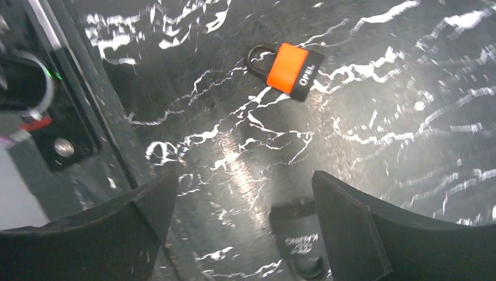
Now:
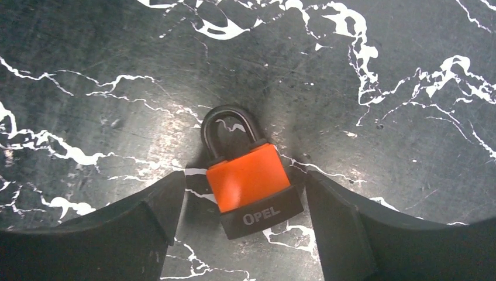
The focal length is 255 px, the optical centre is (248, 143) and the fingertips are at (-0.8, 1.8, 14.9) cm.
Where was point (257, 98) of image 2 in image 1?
[259, 33]
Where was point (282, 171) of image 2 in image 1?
[299, 48]
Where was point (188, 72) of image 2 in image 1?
[220, 52]
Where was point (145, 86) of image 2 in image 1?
[208, 77]
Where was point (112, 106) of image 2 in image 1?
[203, 99]
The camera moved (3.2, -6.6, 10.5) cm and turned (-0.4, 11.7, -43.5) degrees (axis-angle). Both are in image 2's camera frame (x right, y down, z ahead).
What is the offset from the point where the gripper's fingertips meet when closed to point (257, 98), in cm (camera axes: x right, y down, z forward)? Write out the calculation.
Match in image 1: (259, 33)
Lens distortion: small
Without the rotation = (259, 33) rotated by (0.4, -11.7, 43.5) degrees = (284, 52)
Disparity in y = 52 - 98 = -46 px
Pixels from centre = 52 - 143 = -91 px
Depth = (focal length * move down - pixels from centre * move ahead) / disparity = (255 * (-6.6) - (-91) * 10.5) / (-46) = (-1683 - (-955.5)) / (-46) = -727.5 / (-46) = 15.8 cm
Right of the camera = (x - centre x) * depth / focal length = (257 - 248) * 15.8 / 255 = 0.6 cm
Down from the camera = (y - centre y) * depth / focal length = (98 - 143) * 15.8 / 255 = -2.8 cm
Offset = (right, down, depth) - fingertips = (0.6, -2.8, 15.8) - (-0.8, 1.8, 14.9) = (1.4, -4.6, 0.9) cm
Between the fingers? no
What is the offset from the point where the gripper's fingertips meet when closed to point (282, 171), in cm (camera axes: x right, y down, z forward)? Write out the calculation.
Match in image 1: (299, 48)
Lens distortion: small
Without the rotation = (299, 48) rotated by (0.4, -11.7, 43.5) degrees = (301, 91)
Disparity in y = 91 - 171 = -80 px
Pixels from centre = 91 - 143 = -52 px
Depth = (focal length * move down - pixels from centre * move ahead) / disparity = (255 * (-6.6) - (-52) * 10.5) / (-80) = (-1683 - (-546)) / (-80) = -1137 / (-80) = 14.2 cm
Right of the camera = (x - centre x) * depth / focal length = (282 - 248) * 14.2 / 255 = 1.9 cm
Down from the camera = (y - centre y) * depth / focal length = (171 - 143) * 14.2 / 255 = 1.6 cm
Offset = (right, down, depth) - fingertips = (1.9, 1.6, 14.2) - (-0.8, 1.8, 14.9) = (2.7, -0.2, -0.7) cm
Between the fingers? maybe
